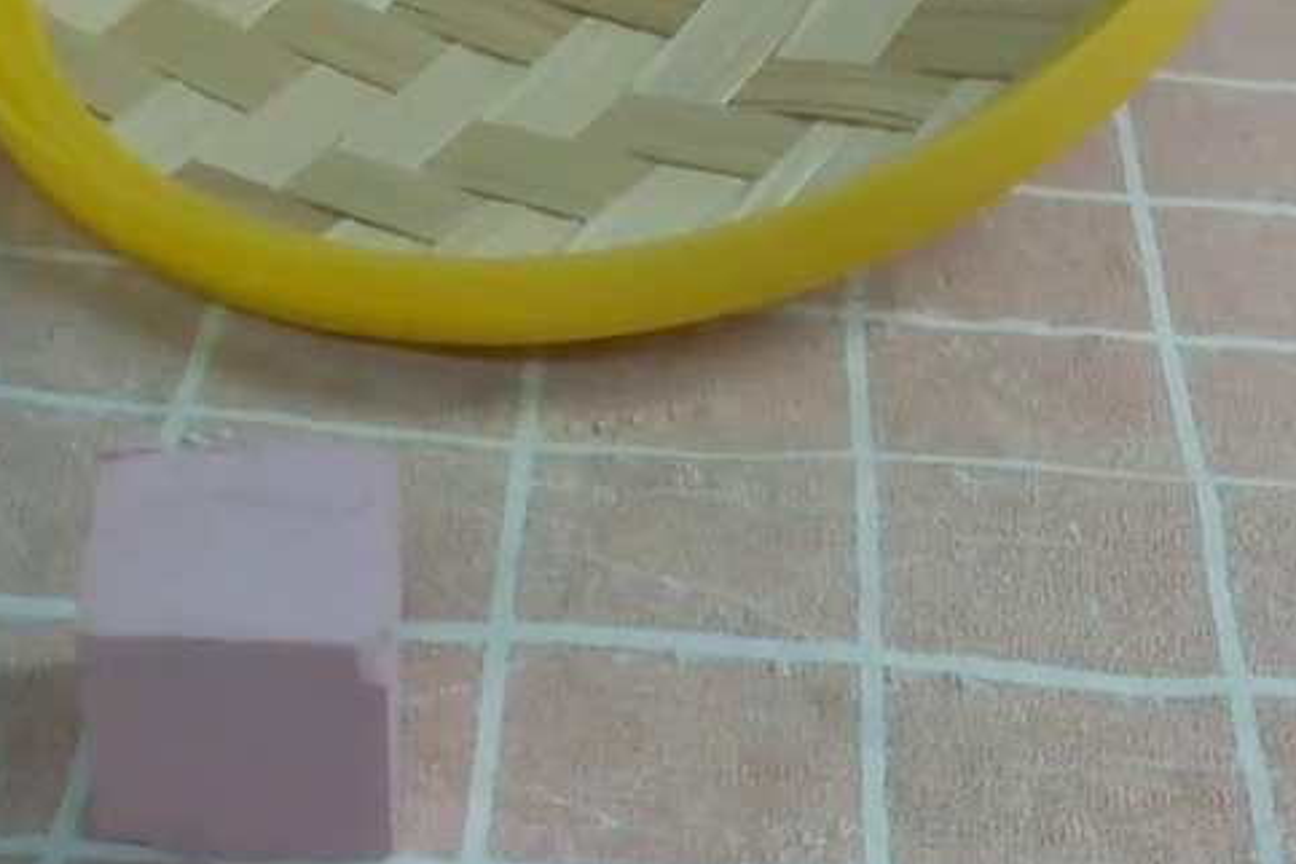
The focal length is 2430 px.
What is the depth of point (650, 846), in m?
0.29
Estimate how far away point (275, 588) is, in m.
0.26
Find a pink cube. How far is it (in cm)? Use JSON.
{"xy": [237, 623], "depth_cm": 26.0}
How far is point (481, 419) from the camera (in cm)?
34.5
